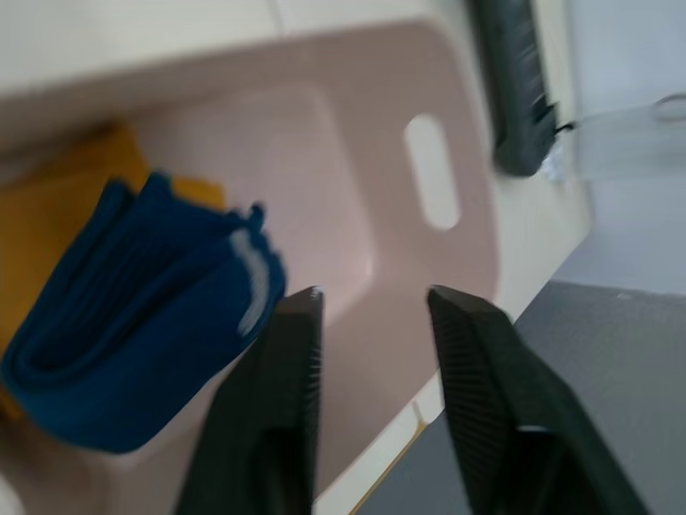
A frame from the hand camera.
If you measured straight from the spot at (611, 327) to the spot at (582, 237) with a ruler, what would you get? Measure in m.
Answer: 0.125 m.
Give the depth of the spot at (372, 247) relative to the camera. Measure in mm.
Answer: 294 mm.
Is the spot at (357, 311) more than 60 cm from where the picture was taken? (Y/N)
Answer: N.
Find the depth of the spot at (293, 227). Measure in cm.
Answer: 25.4 cm.
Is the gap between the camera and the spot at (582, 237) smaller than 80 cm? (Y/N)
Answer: Y.
